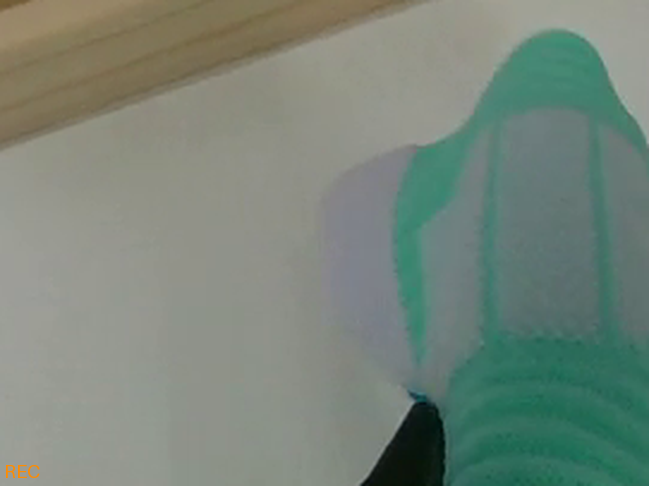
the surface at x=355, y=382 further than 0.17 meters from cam yep
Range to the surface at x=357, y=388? 0.317 meters
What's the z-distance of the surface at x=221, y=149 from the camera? 0.360 meters
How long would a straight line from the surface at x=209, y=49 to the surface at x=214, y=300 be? 0.094 meters
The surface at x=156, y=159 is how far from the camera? 0.363 meters
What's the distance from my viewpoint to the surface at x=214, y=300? 0.338 meters
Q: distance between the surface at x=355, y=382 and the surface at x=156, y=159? 0.116 meters
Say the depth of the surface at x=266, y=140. 0.358 meters
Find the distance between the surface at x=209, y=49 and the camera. 0.359 meters
